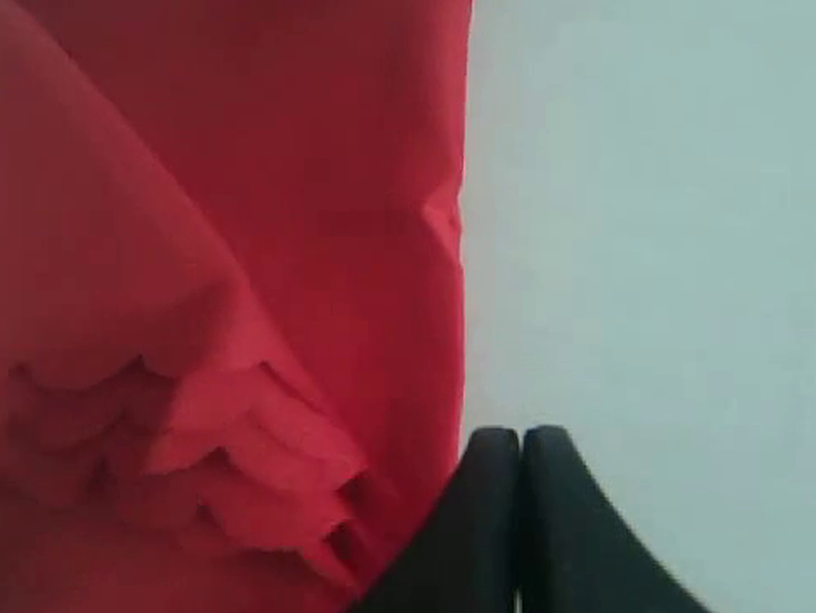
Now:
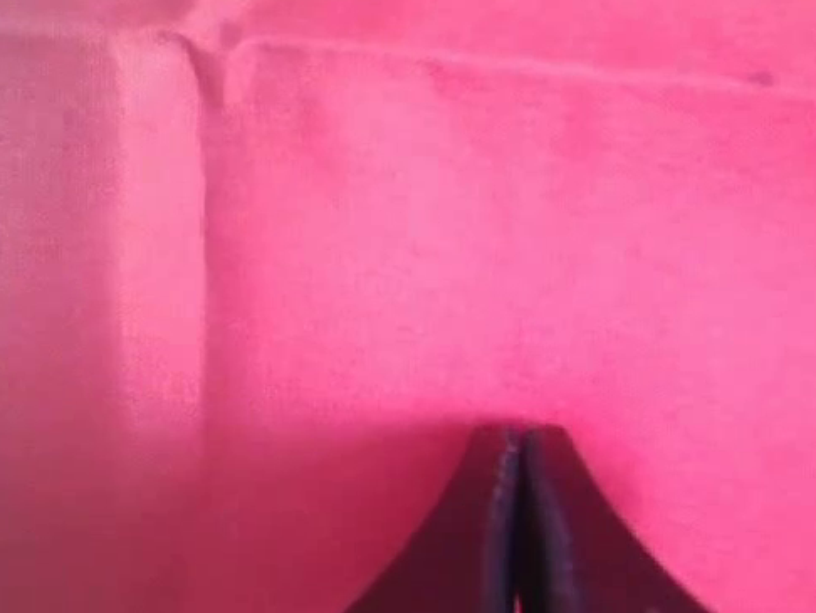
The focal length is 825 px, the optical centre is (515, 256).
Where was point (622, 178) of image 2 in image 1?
[741, 121]
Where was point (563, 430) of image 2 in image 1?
moved
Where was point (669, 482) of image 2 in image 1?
[751, 244]
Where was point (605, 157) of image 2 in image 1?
[735, 111]
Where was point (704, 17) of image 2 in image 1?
[779, 64]
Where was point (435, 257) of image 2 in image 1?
[661, 141]
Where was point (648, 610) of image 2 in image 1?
on the gripper
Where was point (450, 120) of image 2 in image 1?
[673, 89]
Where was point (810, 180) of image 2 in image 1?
out of view
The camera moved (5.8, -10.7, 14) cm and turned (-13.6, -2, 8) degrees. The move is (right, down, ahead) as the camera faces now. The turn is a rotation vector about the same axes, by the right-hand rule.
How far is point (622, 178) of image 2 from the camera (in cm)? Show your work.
In image 1: (741, 121)
Lens distortion: small
Without the rotation = (741, 121) rotated by (13.6, 2, -8) degrees = (754, -131)
Shift in y = -131 - 178 = -309 px
Pixels from centre = -131 - 256 = -387 px
Depth = (focal length * move down - pixels from centre * move ahead) / shift = (825 * (-10.7) - (-387) * 14) / (-309) = (-8827.5 - (-5418)) / (-309) = -3409.5 / (-309) = 11.0 cm
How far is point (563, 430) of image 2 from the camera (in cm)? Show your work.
In image 1: it moved, so can't triangulate
Depth ≈ 11.4 cm
